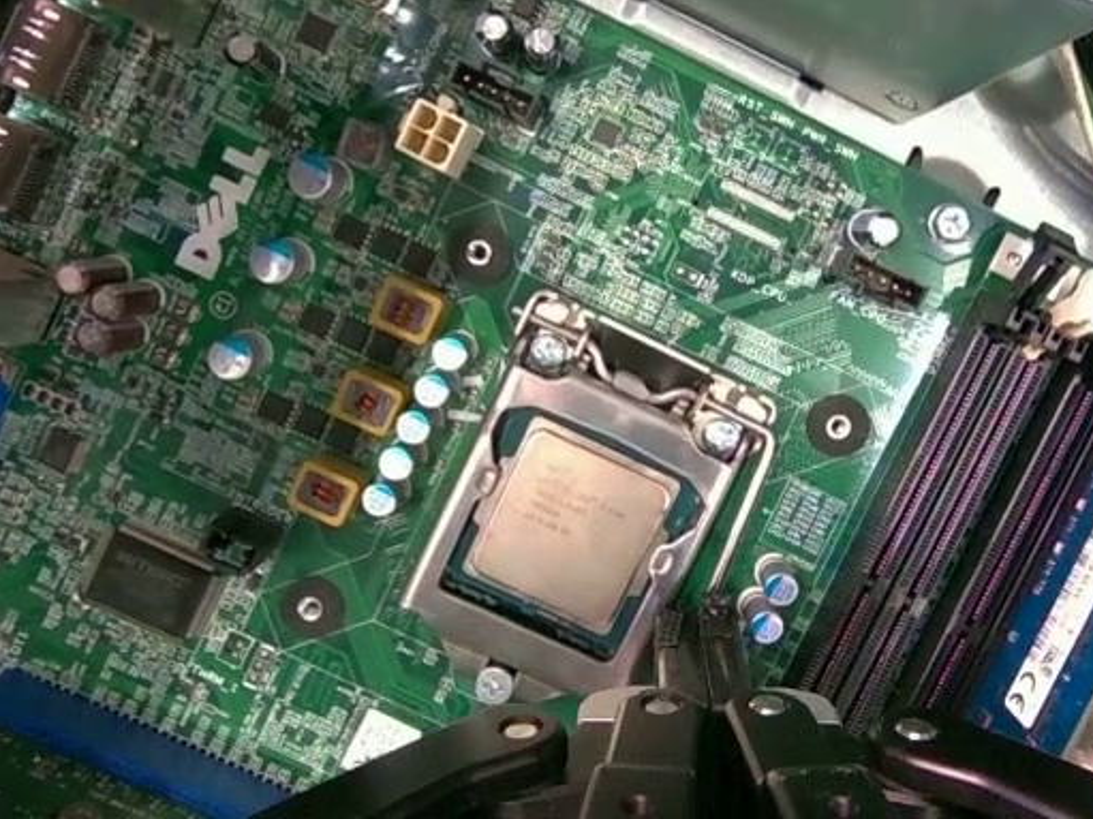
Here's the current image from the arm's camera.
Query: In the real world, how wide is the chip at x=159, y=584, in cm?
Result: Probably around 1.6 cm.
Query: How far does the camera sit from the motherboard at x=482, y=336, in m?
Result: Depth: 0.158 m.
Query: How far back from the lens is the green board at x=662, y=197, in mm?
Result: Approximately 159 mm.
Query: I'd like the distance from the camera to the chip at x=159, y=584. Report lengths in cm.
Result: The camera is 15.7 cm from the chip at x=159, y=584.
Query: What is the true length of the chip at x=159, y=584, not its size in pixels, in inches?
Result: Roughly 0.9 in at its longest.
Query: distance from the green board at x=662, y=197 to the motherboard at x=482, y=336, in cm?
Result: approx 4.2 cm
